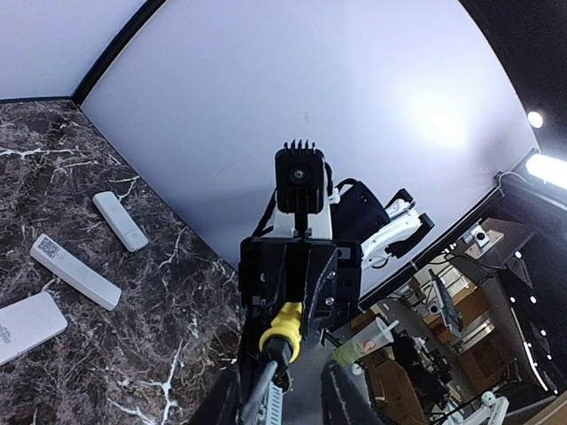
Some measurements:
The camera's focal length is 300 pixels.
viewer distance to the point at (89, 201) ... 49.5 cm.
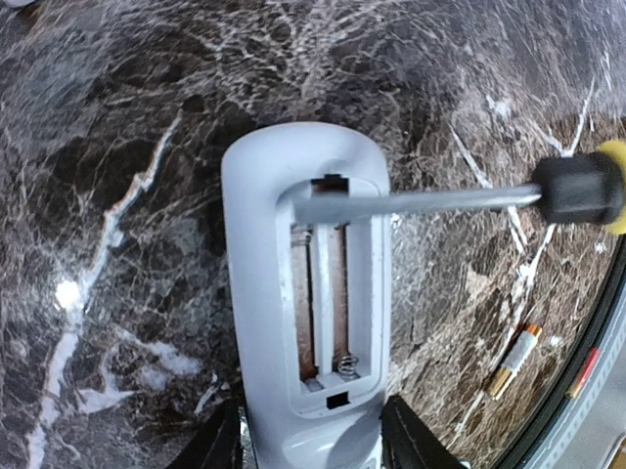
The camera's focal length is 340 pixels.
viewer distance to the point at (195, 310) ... 9.0 cm.
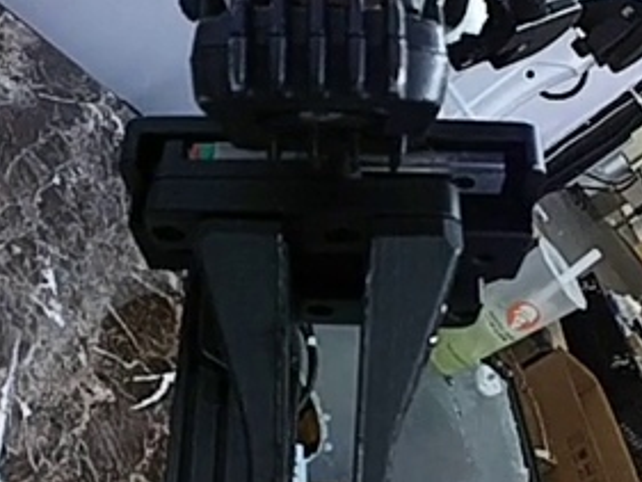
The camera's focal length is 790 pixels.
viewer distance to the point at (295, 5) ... 10.1 cm.
